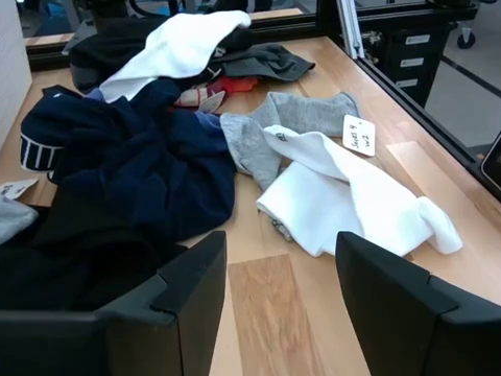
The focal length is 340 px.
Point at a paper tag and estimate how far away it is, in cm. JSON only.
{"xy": [358, 128], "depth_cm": 35.1}
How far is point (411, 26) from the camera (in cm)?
60.2
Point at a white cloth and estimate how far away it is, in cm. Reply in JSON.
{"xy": [180, 46], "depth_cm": 36.2}
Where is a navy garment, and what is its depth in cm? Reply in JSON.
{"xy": [134, 155], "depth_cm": 27.2}
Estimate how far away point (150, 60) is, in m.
0.350
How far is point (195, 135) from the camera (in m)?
0.305
